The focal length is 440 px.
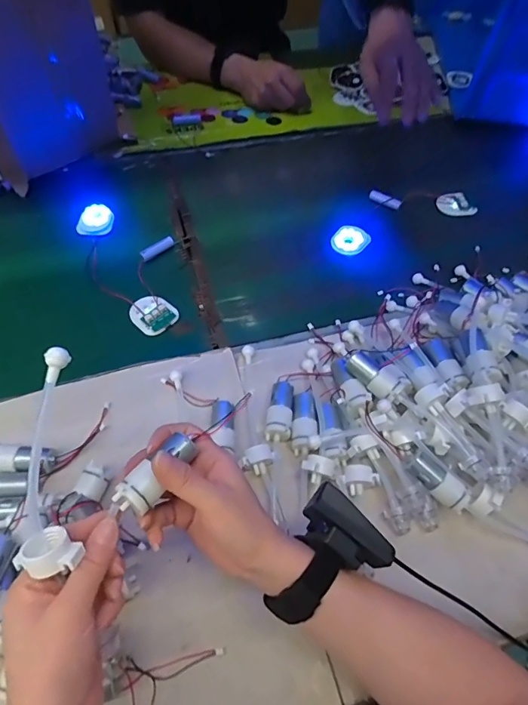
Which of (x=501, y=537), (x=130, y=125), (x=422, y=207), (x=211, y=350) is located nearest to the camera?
(x=501, y=537)

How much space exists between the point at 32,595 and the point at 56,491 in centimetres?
15.8

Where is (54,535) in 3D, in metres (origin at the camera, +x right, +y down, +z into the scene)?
(-0.131, 0.114, 0.277)

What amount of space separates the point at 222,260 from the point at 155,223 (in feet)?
0.40

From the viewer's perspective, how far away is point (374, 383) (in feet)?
1.42

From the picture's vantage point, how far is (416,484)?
404 millimetres

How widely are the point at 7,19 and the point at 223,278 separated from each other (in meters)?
0.40

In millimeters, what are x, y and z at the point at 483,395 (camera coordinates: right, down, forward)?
(193, 38, 391)

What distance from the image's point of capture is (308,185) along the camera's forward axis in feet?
2.28

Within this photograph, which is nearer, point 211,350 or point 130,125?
point 211,350

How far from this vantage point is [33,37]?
0.56m

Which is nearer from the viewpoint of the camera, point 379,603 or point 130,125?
point 379,603

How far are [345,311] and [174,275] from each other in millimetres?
229

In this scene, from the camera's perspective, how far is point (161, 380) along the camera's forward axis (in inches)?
19.20

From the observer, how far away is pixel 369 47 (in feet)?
1.93

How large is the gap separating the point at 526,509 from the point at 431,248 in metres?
0.37

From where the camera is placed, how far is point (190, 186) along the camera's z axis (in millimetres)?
696

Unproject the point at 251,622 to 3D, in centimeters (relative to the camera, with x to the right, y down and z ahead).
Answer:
(-1.1, 22.8, 37.4)

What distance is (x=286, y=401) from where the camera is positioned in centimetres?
46.6

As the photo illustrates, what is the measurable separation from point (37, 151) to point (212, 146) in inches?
10.49

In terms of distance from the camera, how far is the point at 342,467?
43.3 centimetres

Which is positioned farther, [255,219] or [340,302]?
[255,219]

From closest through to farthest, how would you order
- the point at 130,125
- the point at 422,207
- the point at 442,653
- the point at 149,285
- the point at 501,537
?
the point at 442,653 → the point at 501,537 → the point at 149,285 → the point at 422,207 → the point at 130,125
